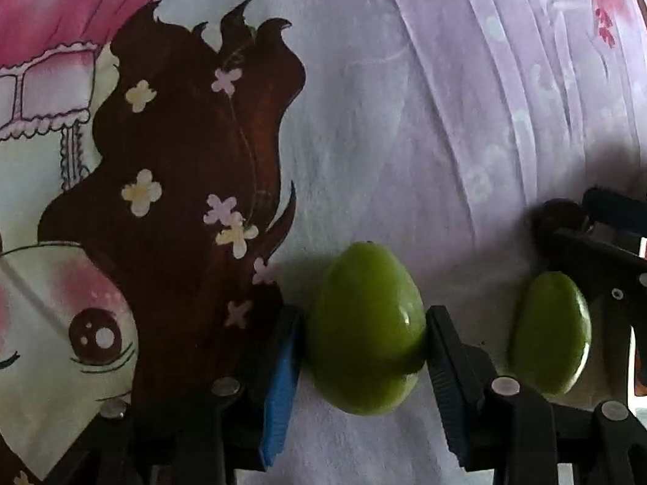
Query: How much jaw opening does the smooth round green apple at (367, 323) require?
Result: It's about 3.6 cm across.
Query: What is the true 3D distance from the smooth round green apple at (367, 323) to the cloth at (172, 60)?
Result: Around 11.3 cm.
